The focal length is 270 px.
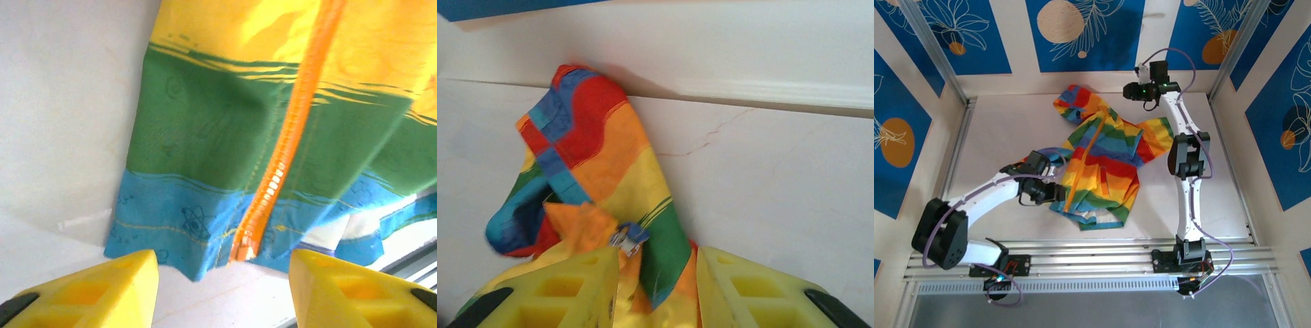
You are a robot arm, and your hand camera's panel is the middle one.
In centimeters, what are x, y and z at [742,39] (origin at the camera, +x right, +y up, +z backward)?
(6.6, 9.2, -19.6)

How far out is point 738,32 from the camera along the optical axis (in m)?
0.192

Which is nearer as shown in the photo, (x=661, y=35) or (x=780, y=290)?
(x=780, y=290)

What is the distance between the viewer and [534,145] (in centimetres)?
33.9

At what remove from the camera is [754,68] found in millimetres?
221

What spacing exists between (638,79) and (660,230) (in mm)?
171

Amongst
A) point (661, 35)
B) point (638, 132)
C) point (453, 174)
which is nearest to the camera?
point (661, 35)

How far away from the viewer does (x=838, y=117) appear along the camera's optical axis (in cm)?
22.7

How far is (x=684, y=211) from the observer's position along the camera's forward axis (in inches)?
10.05

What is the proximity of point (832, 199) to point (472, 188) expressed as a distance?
45.8 centimetres

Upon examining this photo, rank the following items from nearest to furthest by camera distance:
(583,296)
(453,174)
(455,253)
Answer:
(583,296), (455,253), (453,174)

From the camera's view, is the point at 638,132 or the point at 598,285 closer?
the point at 598,285

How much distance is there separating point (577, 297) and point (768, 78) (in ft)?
0.743

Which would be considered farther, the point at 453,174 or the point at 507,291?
the point at 453,174

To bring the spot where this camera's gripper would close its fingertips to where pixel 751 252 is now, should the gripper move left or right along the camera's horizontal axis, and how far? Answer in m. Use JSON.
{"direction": "right", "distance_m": 0.079}

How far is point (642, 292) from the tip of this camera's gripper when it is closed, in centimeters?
13.7

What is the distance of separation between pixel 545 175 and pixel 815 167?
0.893ft

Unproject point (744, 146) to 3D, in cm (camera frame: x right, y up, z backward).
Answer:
(8.5, 1.6, -25.3)

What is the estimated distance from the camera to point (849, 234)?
19.8 cm

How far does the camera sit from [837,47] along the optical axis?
176 millimetres

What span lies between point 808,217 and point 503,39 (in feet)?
1.230

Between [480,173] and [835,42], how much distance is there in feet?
1.500

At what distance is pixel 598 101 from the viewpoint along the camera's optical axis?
28.7cm

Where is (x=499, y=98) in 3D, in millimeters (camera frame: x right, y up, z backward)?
(-264, 111, -454)

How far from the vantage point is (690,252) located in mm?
218

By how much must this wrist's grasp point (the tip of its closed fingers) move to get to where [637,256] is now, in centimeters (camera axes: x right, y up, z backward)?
(-1.5, -4.0, -12.0)

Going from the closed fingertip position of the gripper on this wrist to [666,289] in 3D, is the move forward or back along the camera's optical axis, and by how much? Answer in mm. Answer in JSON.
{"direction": "forward", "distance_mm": 121}
